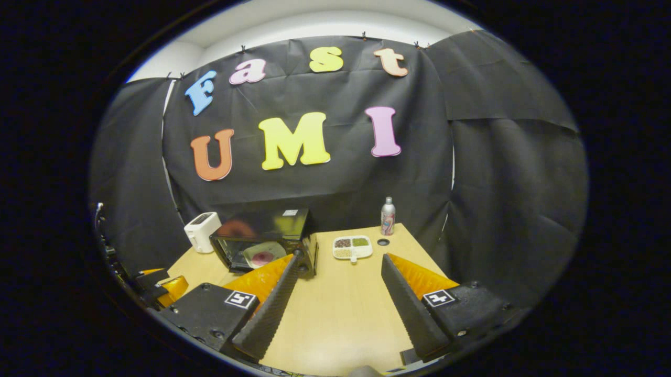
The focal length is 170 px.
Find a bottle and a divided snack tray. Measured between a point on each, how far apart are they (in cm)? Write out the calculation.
Bottle: pixel (388, 219), depth ~ 69.0 cm
Divided snack tray: pixel (353, 246), depth ~ 63.7 cm
Offset across the image ~ 19.6 cm
Depth offset = 69.0 - 63.7 = 5.3 cm
Total distance = sqrt(offset across the image**2 + depth offset**2) = sqrt(19.6**2 + 5.3**2) = 20.3 cm
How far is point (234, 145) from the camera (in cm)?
74.5
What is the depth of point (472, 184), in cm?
68.4
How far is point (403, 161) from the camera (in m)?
0.83
